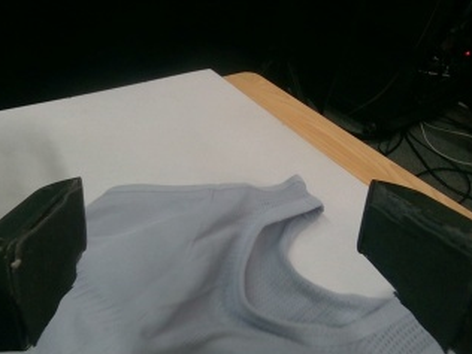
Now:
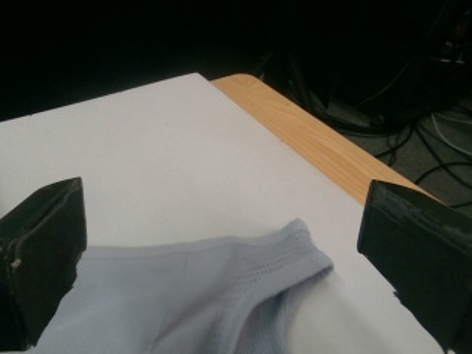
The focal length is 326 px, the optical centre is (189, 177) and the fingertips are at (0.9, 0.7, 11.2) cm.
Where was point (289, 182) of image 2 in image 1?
[289, 153]
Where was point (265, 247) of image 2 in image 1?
[271, 191]
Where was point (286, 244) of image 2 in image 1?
[287, 191]
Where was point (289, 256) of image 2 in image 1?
[288, 198]
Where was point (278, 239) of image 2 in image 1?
[280, 188]
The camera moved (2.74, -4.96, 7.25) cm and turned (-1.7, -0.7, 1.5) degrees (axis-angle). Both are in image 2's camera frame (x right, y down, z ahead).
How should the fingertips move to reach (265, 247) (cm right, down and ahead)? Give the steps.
Same point in image 1: (271, 191)
Lens distortion: small
Corrected for the turn = (271, 191) rotated by (1.7, 0.7, -1.5) degrees = (275, 179)
Shift in y = 179 - 247 = -68 px
Pixels from centre = 179 - 177 = 2 px
Depth = (focal length * move down - pixels from centre * move ahead) / shift = (326 * (-4.96) - 2 * 7.25) / (-68) = (-1616.96 - 14.5) / (-68) = -1631.46 / (-68) = 24.0 cm
Right of the camera = (x - centre x) * depth / focal length = (265 - 189) * 24.0 / 326 = 5.6 cm
Down from the camera = (y - centre y) * depth / focal length = (247 - 177) * 24.0 / 326 = 5.2 cm
From the fingertips = (right, down, depth) - fingertips = (5.6, 5.2, 24.0) - (0.9, 0.7, 11.2) = (4.7, 4.5, 12.8) cm
Would closing now pinch that exact spot? no
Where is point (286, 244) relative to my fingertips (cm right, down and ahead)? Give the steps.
Same point in image 1: (287, 191)
Lens distortion: small
Corrected for the turn = (287, 191) rotated by (1.7, 0.7, -1.5) degrees = (291, 179)
Shift in y = 179 - 244 = -65 px
Pixels from centre = 179 - 177 = 2 px
Depth = (focal length * move down - pixels from centre * move ahead) / shift = (326 * (-4.96) - 2 * 7.25) / (-65) = (-1616.96 - 14.5) / (-65) = -1631.46 / (-65) = 25.1 cm
Right of the camera = (x - centre x) * depth / focal length = (286 - 189) * 25.1 / 326 = 7.5 cm
Down from the camera = (y - centre y) * depth / focal length = (244 - 177) * 25.1 / 326 = 5.2 cm
From the fingertips = (right, down, depth) - fingertips = (7.5, 5.2, 25.1) - (0.9, 0.7, 11.2) = (6.6, 4.5, 13.9) cm
Would closing now pinch that exact spot? no
